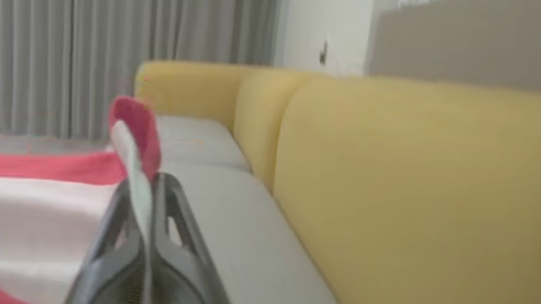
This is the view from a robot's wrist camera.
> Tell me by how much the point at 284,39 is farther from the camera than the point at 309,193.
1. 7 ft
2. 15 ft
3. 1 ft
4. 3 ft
1.
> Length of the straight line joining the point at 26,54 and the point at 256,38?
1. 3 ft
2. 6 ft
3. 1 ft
2.
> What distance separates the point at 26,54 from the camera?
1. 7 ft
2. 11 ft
2.
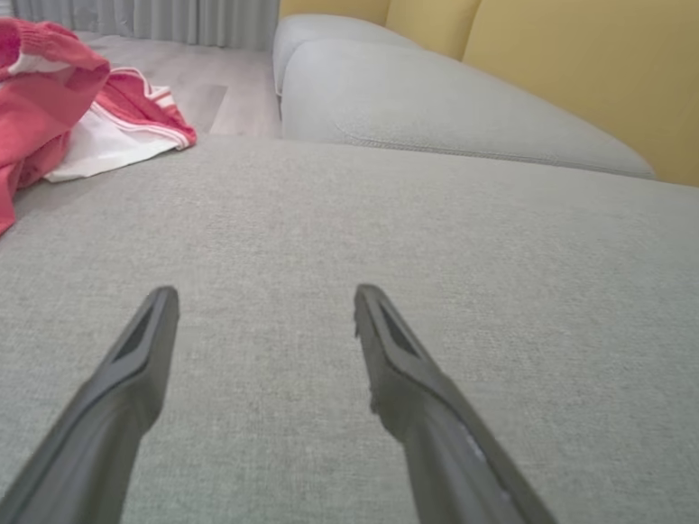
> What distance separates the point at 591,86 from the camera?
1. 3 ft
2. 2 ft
1.
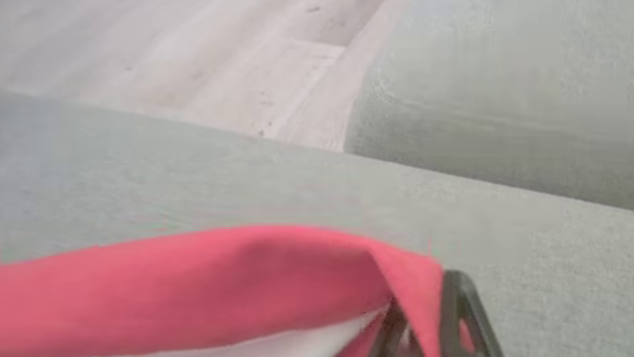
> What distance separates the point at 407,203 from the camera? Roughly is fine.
1 ft
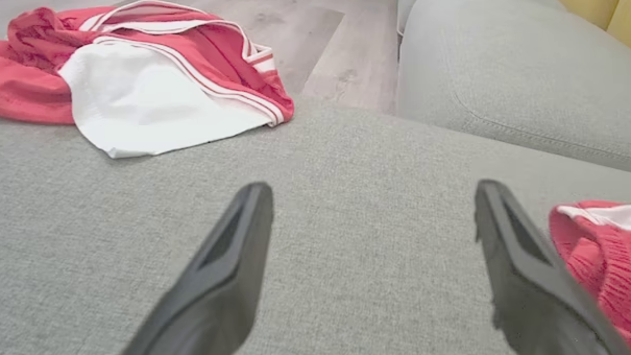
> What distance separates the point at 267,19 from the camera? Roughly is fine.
7 ft
